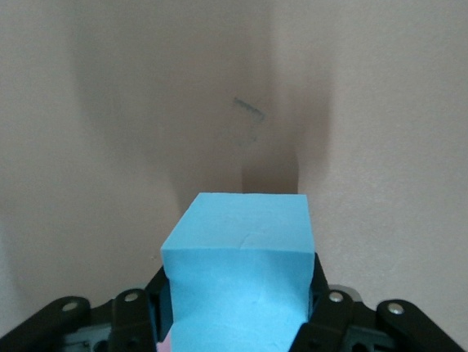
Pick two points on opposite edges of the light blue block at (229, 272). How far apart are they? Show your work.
Physical size ≈ 5.6 cm
Edges: (166, 272), (312, 272)
Apparent size = 312 − 166 = 146 px
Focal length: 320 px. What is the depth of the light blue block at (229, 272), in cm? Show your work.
Depth = focal length × physical size / apparent size = 320 × 5.6 / 146 = 12.3 cm
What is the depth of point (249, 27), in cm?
16.9
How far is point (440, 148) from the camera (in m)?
0.18
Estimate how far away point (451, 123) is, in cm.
17.2
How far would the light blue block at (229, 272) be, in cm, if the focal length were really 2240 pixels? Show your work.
Depth = focal length × physical size / apparent size = 2240 × 5.6 / 146 = 85.9 cm
